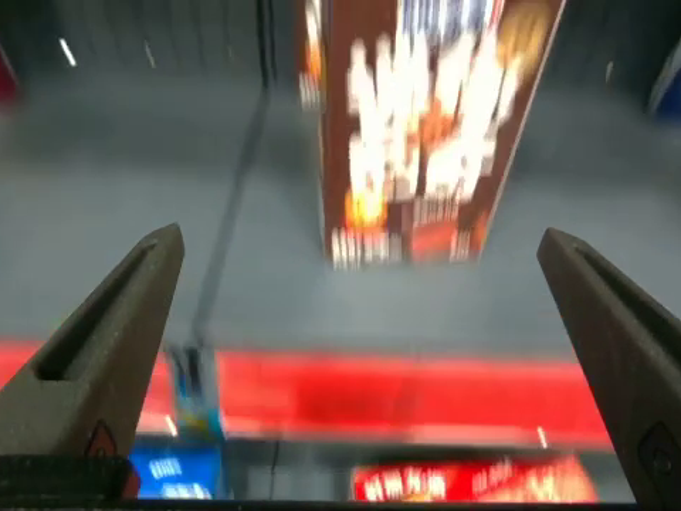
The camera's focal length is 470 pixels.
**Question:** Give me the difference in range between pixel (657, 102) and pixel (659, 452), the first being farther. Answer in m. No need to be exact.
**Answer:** 0.30

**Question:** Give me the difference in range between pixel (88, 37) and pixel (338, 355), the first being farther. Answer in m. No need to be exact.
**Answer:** 0.19

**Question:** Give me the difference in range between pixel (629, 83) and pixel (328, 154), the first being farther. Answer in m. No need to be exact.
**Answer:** 0.20

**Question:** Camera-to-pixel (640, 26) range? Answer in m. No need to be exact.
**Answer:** 0.38

